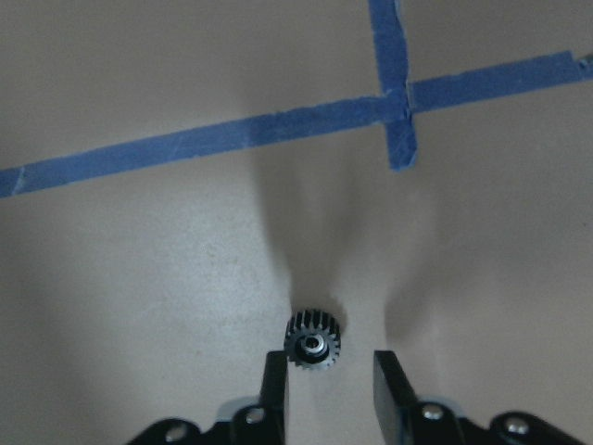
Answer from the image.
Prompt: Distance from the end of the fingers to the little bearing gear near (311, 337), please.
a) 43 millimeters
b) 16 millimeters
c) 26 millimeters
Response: b)

